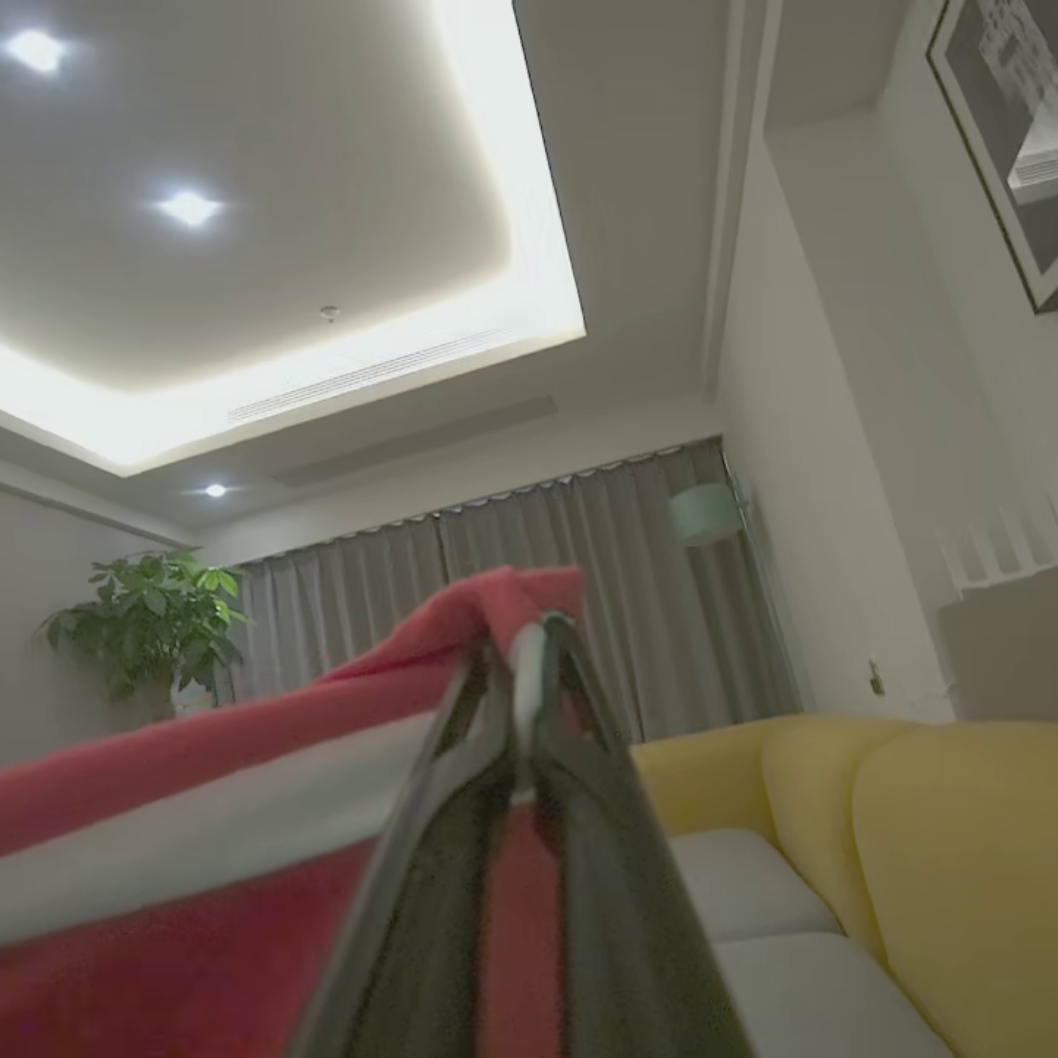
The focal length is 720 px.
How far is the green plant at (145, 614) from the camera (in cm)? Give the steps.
Real size ≈ 57.7 cm
Edge pixels: (141, 555), (150, 684)
Size in the image = √((150 − 141)² + (684 − 555)²) = 129 px
Depth = focal length × real size / size in the image = 720 × 57.7 / 129 = 322.0 cm
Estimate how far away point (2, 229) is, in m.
2.065
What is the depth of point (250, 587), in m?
4.102
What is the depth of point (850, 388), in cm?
170.1
